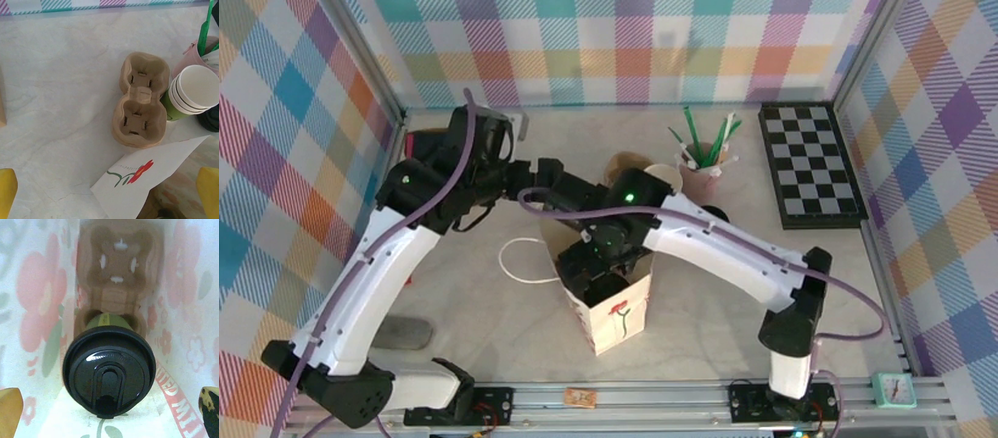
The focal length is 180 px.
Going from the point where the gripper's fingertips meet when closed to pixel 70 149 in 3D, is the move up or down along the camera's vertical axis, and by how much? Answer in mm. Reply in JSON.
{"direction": "down", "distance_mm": 53}

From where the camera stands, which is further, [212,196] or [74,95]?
[74,95]

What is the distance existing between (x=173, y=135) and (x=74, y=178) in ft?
0.84

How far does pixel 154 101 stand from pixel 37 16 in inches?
16.24

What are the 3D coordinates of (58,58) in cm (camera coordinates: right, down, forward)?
(-13.4, -13.4, 46.8)

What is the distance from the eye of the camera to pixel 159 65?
424mm

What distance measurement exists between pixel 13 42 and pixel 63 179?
14.68 inches

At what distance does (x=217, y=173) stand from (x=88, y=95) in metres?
0.38

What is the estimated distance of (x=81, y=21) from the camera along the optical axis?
0.52m

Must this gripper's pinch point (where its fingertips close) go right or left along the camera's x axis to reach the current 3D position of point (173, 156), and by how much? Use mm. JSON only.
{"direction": "right", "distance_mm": 68}

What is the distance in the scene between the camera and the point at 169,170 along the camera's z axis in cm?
16.5

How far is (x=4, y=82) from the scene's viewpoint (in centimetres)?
42.3

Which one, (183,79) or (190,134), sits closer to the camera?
(183,79)

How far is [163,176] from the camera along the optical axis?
164 millimetres

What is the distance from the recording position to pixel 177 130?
45.4 cm

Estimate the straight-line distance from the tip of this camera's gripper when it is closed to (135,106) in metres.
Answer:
0.31

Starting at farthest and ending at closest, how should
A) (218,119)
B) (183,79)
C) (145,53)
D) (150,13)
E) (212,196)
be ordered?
(150,13)
(218,119)
(145,53)
(183,79)
(212,196)

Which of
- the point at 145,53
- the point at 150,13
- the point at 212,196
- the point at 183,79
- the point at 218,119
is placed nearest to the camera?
the point at 212,196

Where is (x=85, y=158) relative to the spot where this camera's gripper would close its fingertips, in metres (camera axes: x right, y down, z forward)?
(-0.051, 0.072, 0.304)

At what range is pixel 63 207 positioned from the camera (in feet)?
1.17

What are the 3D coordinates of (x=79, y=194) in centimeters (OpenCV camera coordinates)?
(-6.2, 17.8, 37.0)

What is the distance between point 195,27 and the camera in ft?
1.92

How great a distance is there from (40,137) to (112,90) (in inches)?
8.21

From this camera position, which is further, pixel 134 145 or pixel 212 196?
pixel 134 145

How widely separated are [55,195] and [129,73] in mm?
302

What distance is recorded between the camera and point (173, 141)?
1.452 ft

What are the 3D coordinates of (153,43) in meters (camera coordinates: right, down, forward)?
(0.131, -0.196, 0.535)
